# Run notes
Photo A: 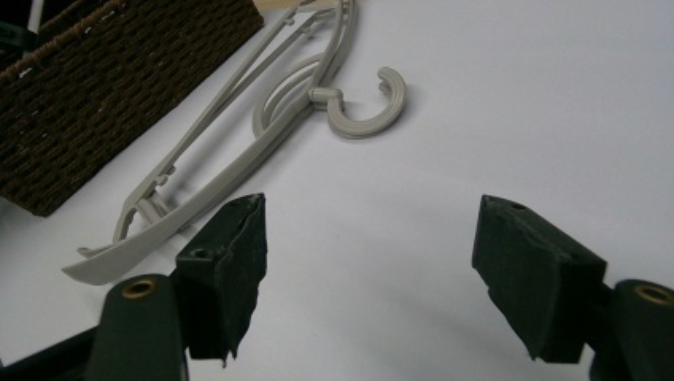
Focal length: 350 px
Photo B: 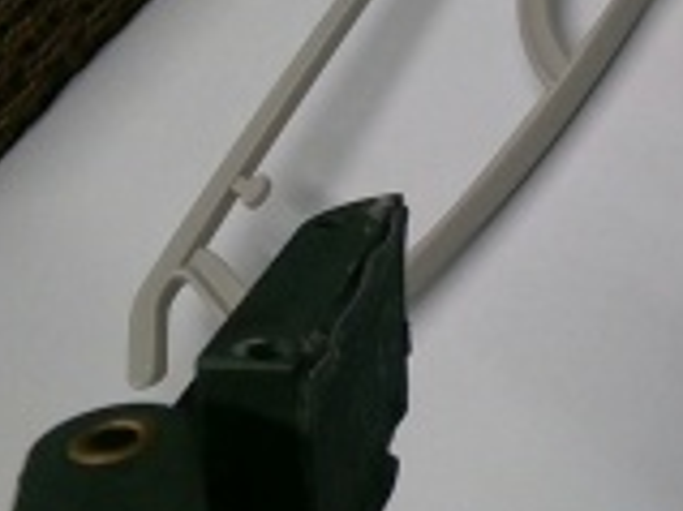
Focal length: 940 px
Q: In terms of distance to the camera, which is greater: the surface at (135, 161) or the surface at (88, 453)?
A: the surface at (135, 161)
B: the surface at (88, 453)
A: A
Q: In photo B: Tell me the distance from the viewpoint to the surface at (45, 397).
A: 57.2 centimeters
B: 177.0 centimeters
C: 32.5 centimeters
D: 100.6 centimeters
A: C
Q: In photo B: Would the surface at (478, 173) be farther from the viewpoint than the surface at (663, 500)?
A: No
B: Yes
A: B
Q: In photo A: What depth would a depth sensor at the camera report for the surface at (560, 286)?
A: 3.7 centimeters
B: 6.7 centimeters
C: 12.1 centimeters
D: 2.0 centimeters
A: B
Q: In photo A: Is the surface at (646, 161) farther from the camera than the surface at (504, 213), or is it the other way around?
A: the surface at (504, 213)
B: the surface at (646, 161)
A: B
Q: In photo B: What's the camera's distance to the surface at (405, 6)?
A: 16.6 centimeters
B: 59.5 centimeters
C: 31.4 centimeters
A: C
